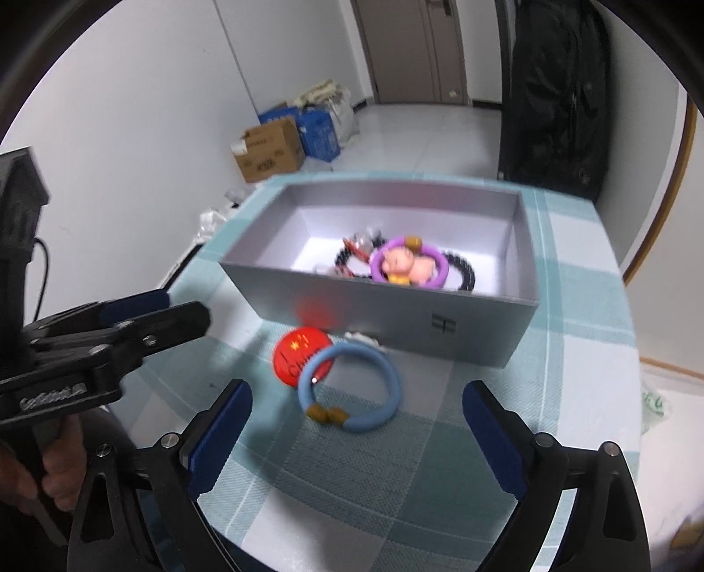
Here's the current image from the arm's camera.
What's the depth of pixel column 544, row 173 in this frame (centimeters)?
Looks like 32.2 cm.
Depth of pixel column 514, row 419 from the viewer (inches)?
Roughly 2.9 in from the viewpoint.
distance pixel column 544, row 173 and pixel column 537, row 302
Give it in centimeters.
Somewhere around 38.3 cm.
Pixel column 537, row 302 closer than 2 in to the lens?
Nope.
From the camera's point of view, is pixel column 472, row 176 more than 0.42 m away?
Yep.
